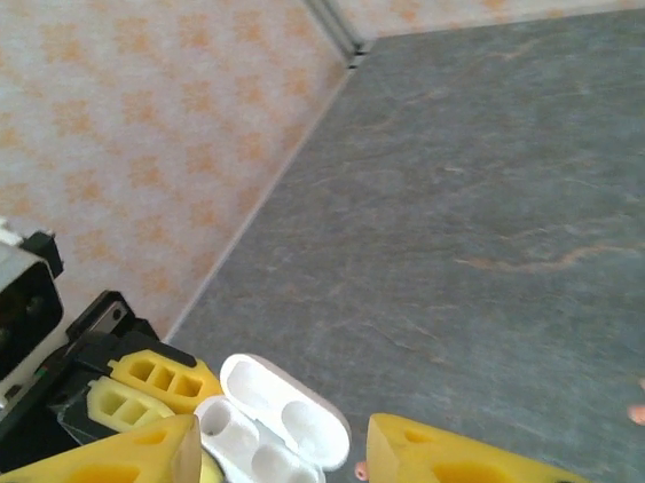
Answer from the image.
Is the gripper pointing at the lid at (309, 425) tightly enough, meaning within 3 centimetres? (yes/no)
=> No.
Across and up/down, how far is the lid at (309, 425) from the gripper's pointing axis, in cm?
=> Right: 1.0 centimetres and down: 5.5 centimetres.
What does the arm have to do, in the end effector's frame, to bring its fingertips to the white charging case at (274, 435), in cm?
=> Left: 0.4 centimetres, down: 6.2 centimetres and forward: 5.8 centimetres.
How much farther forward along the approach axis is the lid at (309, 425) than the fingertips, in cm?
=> 5.6 centimetres.
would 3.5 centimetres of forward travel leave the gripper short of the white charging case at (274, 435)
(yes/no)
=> Yes.
